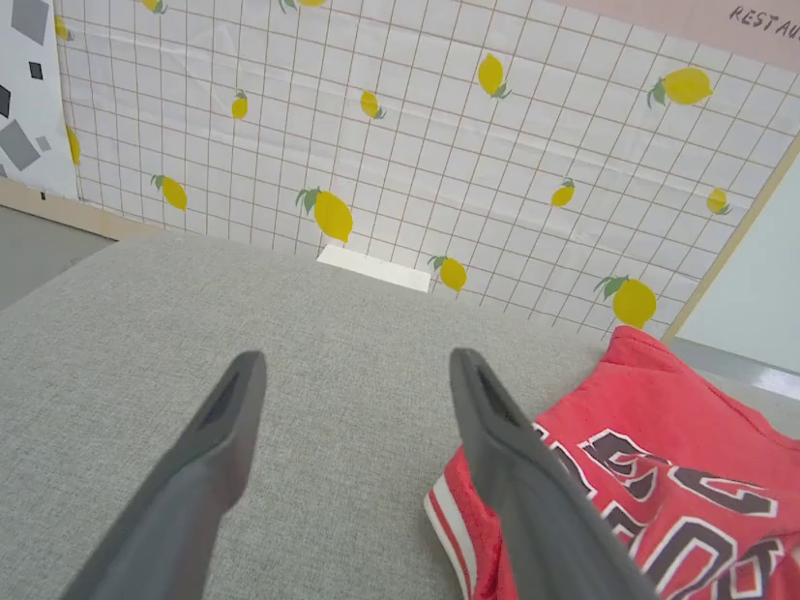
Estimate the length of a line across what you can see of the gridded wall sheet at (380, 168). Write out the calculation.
True size ≈ 125.0 cm
Opposite edges: (79, 168), (773, 168)
Size in pixels = 773 − 79 = 694 px
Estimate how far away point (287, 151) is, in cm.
86.3
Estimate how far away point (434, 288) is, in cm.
93.6
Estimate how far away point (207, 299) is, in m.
0.35
